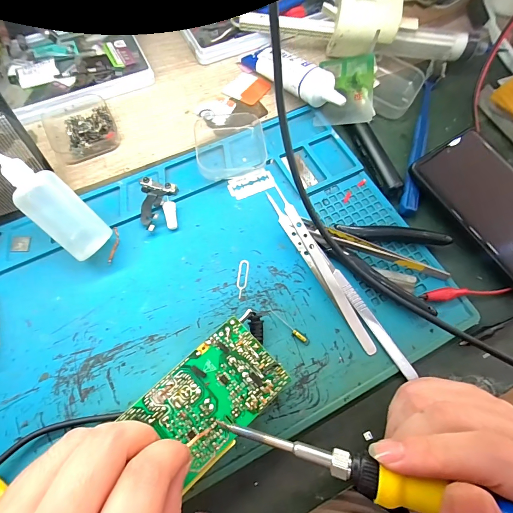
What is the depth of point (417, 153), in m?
0.29
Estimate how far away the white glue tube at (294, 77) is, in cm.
31.1
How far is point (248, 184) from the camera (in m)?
0.28
